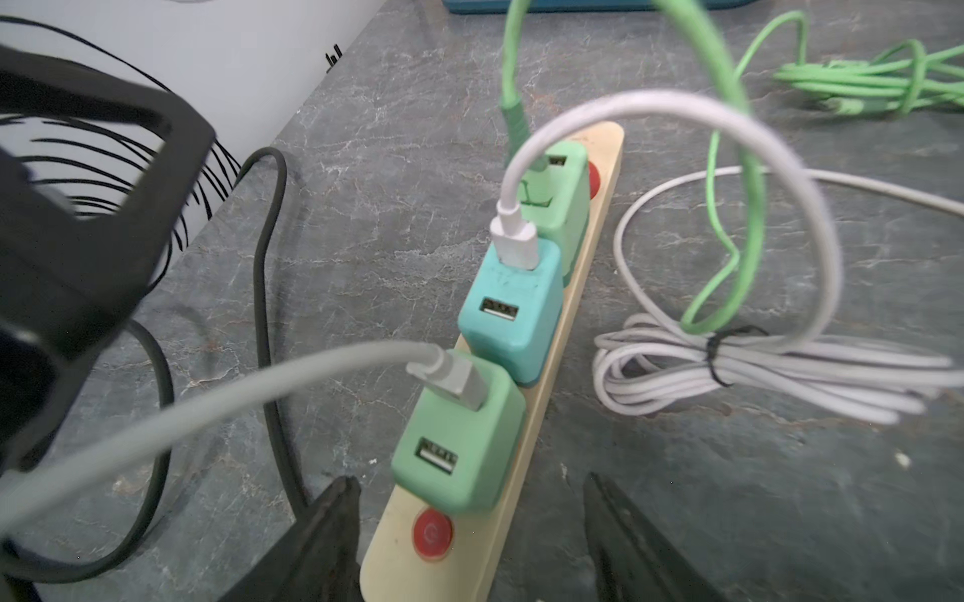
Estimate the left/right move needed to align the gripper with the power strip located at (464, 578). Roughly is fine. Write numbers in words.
Four millimetres to the left.
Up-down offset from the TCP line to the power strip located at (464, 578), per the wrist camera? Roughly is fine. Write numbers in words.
Fifty-one millimetres down.
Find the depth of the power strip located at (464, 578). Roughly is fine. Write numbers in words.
One hundred twenty-two millimetres.
